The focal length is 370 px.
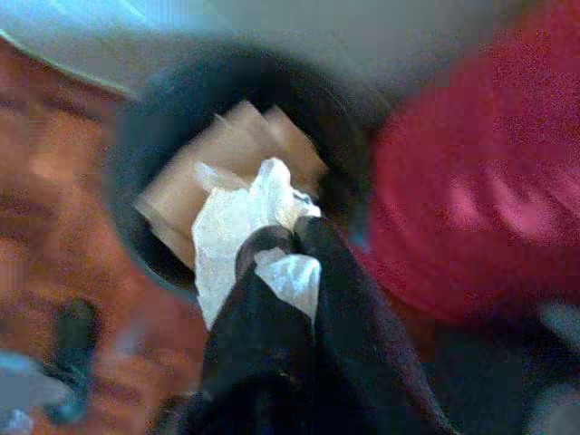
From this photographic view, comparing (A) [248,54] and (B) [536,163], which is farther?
(A) [248,54]

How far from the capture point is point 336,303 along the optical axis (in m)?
0.060

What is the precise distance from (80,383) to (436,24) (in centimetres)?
71.8

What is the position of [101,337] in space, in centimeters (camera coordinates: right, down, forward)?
(-31.5, 21.1, 62.8)

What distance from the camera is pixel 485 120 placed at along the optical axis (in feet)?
0.850

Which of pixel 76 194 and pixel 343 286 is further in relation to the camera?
pixel 76 194

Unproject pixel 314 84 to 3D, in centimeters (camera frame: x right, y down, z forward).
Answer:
(3.6, -16.0, 44.9)

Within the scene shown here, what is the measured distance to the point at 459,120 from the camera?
0.284 m

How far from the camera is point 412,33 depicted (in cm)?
34.7

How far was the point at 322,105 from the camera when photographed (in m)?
0.463

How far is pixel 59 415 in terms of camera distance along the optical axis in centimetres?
60.8

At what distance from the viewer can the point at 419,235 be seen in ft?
1.363

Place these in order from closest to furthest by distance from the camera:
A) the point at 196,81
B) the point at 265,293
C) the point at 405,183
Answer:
the point at 265,293 < the point at 405,183 < the point at 196,81

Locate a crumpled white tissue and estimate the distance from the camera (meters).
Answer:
(234, 227), 0.112 meters

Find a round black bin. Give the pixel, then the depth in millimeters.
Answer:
[123,173], 429 millimeters

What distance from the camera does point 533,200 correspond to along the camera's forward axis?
26.8 centimetres

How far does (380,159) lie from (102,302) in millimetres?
526

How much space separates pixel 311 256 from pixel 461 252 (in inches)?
14.67

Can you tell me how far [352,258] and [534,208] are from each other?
27.0 cm
